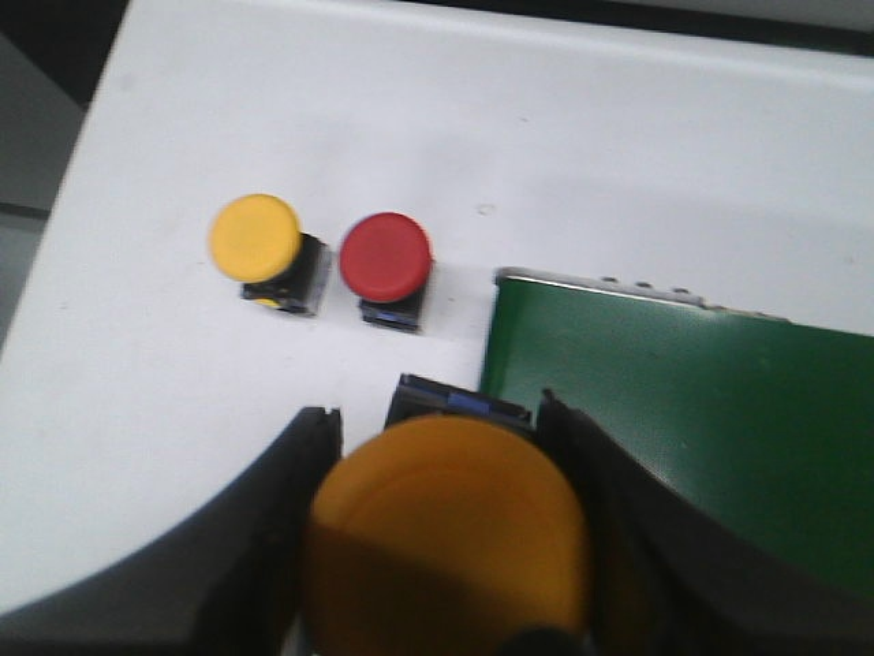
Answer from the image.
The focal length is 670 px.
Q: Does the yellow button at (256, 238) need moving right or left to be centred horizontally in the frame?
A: right
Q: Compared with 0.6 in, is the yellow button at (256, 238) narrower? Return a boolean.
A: False
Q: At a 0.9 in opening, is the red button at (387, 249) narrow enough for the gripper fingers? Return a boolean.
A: False
